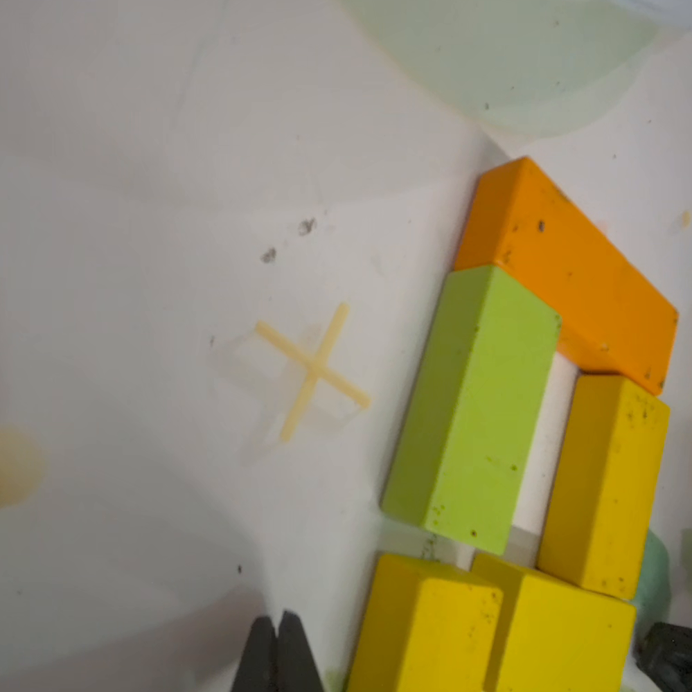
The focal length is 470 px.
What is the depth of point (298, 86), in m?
0.100
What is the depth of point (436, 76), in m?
0.118
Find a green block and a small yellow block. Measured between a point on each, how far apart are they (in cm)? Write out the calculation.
Green block: pixel (459, 461), depth ≈ 10.6 cm
Small yellow block: pixel (593, 539), depth ≈ 13.3 cm
Gap in the image plane ≈ 5.5 cm
Depth gap = 13.3 − 10.6 = 2.7 cm
Distance = √(gap in the image plane² + depth gap²) = √(5.5² + 2.7²) = 6.1 cm
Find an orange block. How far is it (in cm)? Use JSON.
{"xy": [528, 233], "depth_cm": 11.6}
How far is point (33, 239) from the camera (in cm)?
7.8
